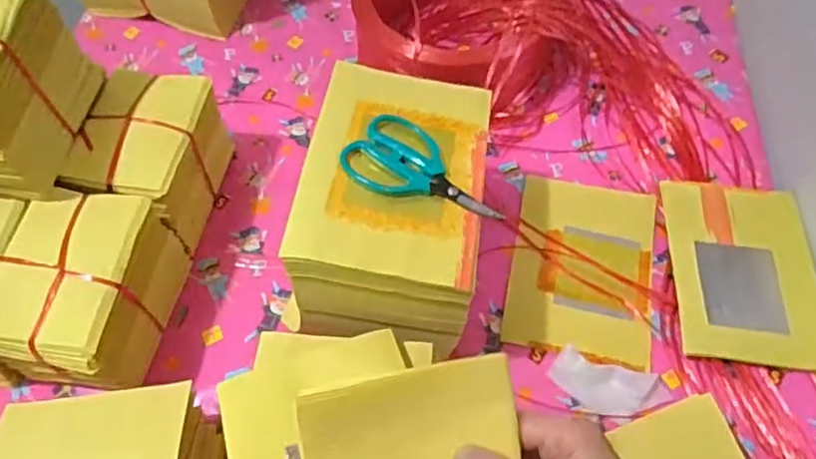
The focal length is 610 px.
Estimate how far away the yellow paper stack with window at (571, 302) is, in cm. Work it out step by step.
Edge pixels: (607, 188), (582, 353)
Actual span across the line of sight ~ 19.7 cm
Apparent span = sqrt((607 - 582)**2 + (353 - 188)**2) = 167 px
Distance = focal length * actual span / apparent span = 610 * 19.7 / 167 = 72.0 cm
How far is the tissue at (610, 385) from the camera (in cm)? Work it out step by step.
Edge pixels: (553, 361), (671, 400)
Actual span across the line of sight ~ 12.9 cm
Apparent span = sqrt((671 - 553)**2 + (400 - 361)**2) = 124 px
Distance = focal length * actual span / apparent span = 610 * 12.9 / 124 = 63.5 cm
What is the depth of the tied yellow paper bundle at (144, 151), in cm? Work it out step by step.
Edge pixels: (114, 71), (189, 254)
Actual span across the line of sight ~ 23.1 cm
Apparent span = sqrt((189 - 114)**2 + (254 - 71)**2) = 198 px
Distance = focal length * actual span / apparent span = 610 * 23.1 / 198 = 71.2 cm
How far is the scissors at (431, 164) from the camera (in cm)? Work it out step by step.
Edge pixels: (356, 183), (502, 214)
Actual span across the line of sight ~ 13.5 cm
Apparent span = sqrt((502 - 356)**2 + (214 - 183)**2) = 149 px
Distance = focal length * actual span / apparent span = 610 * 13.5 / 149 = 55.3 cm
